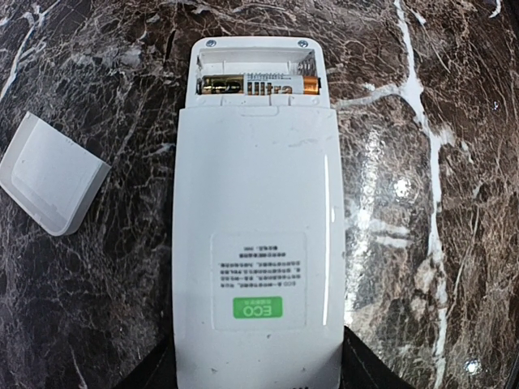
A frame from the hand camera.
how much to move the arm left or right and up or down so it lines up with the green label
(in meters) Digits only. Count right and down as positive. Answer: (-0.004, -0.024)
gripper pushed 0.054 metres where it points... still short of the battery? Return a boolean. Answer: False
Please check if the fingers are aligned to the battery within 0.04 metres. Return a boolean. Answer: False
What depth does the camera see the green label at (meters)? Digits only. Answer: 0.078
